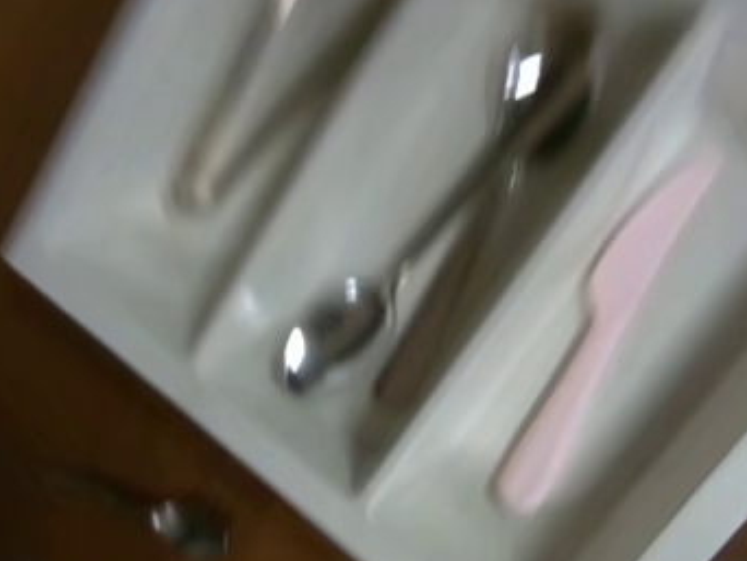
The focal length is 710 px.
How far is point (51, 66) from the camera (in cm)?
38.9
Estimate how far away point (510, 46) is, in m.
0.31
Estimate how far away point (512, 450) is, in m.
0.33
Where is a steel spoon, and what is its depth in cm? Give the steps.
Position in the image: (547, 81)
Opposite edges: (282, 382), (593, 25)
Size in pixels = sqrt((593 - 282)^2 + (382 - 25)^2) = 473 px
Actual size: about 21.2 cm
Distance = focal length * actual size / size in pixels = 710 * 21.2 / 473 = 31.8 cm
